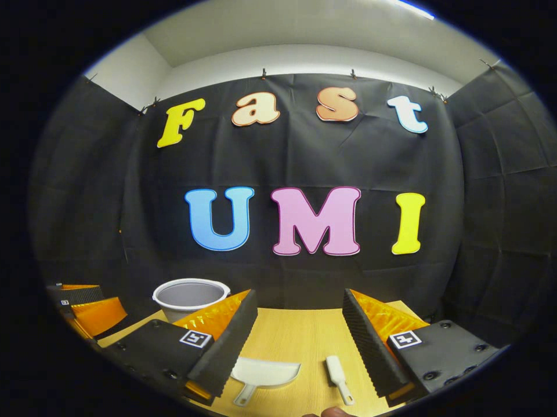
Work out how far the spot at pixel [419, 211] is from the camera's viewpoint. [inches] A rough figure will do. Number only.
21
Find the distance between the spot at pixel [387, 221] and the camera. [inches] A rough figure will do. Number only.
22
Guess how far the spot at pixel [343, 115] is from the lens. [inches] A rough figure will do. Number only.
22
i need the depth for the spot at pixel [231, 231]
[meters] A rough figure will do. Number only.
0.62
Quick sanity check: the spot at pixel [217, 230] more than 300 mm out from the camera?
Yes
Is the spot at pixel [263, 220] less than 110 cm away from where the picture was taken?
Yes
